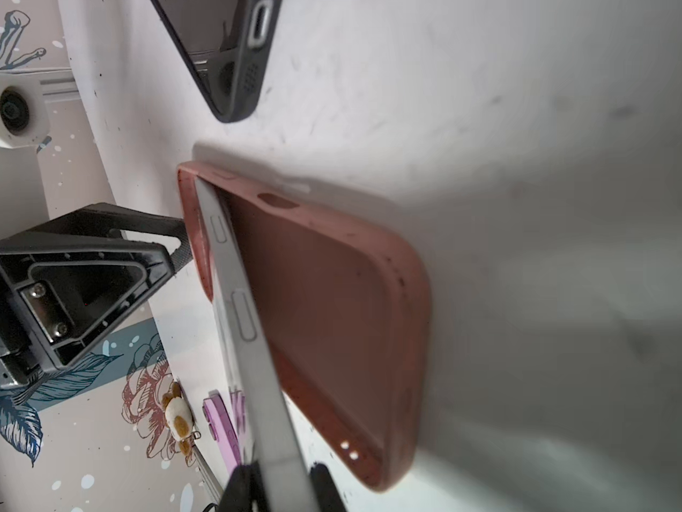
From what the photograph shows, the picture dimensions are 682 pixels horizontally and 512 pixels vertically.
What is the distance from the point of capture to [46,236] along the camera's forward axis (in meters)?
0.154

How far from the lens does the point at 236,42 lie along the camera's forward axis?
0.317 feet

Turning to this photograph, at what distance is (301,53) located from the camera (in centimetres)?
9.0

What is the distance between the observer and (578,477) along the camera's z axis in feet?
0.218

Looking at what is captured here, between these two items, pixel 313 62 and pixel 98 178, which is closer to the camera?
pixel 313 62

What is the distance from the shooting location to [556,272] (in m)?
0.059

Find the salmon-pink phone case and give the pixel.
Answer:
(325,303)

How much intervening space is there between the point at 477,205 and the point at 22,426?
0.813m

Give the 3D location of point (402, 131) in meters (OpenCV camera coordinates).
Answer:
(0.011, -0.022, 0.072)

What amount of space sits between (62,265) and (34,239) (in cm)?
1.7

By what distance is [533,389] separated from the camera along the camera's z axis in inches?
2.69

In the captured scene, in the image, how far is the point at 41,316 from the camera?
0.495ft

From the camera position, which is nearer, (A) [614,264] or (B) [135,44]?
(A) [614,264]

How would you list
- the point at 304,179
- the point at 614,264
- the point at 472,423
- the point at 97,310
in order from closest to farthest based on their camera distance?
the point at 614,264
the point at 472,423
the point at 304,179
the point at 97,310

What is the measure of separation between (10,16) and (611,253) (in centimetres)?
75.9

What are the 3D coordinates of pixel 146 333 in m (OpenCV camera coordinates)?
(-0.399, 0.148, 0.677)

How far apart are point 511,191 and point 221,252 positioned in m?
0.077

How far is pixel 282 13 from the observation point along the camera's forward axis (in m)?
0.091
